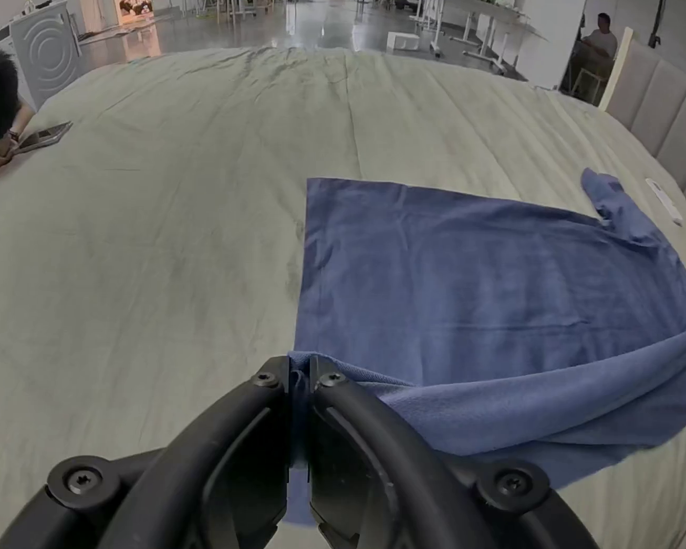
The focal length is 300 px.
Input: What distance separates the point at (x=397, y=49) from the camera?
Options: 20.2 in | 95.4 in | 43.9 in
Output: 95.4 in
Input: How far away does the point at (x=536, y=356) sit from the point where this was shot?
Options: 16.6 in | 4.7 in | 8.8 in | 31.1 in
Output: 8.8 in
Input: Is the point at (x=358, y=419) out past 1.7 in from the camera?
Options: No | Yes
Output: Yes
Input: Which of the two, the point at (x=187, y=400) or the point at (x=321, y=231), is further from the camera?
Options: the point at (x=321, y=231) | the point at (x=187, y=400)
Output: the point at (x=321, y=231)
Input: distance from camera to the point at (x=162, y=103)?
Options: 34.9 in | 16.4 in | 3.6 in | 7.7 in
Output: 16.4 in
Input: From the camera, how far is the point at (x=399, y=230)?
Options: 24.5 in | 11.3 in | 53.1 in
Output: 11.3 in
Input: What is the Euclidean distance between the point at (x=358, y=419) and the point at (x=187, y=400)?
Options: 6.0 in | 13.1 in
Output: 6.0 in
